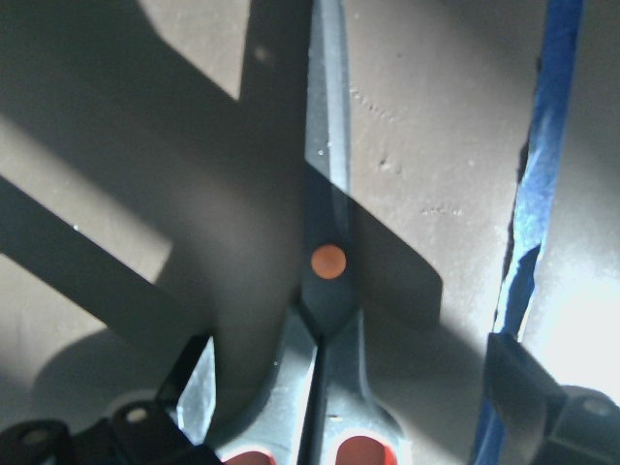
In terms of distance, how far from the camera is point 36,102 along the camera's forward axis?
12.3 centimetres

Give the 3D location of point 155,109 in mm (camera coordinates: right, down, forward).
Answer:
(-45, -33, 125)

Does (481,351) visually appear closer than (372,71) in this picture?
No

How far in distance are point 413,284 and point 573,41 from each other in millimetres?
81

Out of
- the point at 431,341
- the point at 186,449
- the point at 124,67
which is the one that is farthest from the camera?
the point at 431,341

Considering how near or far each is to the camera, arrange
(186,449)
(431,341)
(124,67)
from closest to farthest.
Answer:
(186,449), (124,67), (431,341)

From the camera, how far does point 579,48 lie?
12.4 cm

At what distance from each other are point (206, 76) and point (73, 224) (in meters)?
0.058

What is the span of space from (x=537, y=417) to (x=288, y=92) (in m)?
0.102

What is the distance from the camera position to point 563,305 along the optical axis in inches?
5.57

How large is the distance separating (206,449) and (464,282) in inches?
3.50

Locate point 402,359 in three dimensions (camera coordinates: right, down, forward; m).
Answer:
(0.027, 0.041, 0.144)

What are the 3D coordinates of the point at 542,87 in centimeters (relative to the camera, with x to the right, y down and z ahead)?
(6.3, -4.0, 12.6)

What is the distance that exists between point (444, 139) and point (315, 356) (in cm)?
7.3

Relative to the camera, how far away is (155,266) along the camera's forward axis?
0.441 feet

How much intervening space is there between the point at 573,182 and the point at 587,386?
6.8 cm

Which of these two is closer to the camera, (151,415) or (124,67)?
(151,415)

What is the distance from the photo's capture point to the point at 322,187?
0.128 meters

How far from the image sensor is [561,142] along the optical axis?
0.130m

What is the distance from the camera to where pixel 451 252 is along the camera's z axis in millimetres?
136

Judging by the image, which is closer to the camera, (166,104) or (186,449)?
(186,449)

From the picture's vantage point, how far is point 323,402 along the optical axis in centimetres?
13.4

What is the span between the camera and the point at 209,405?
130mm
